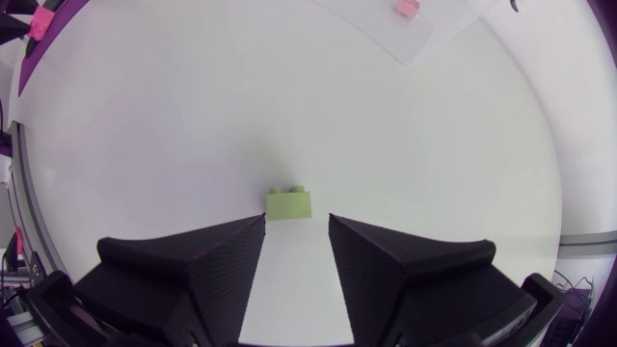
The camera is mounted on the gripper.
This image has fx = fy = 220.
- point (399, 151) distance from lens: 20cm
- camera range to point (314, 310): 16cm
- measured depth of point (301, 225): 18cm
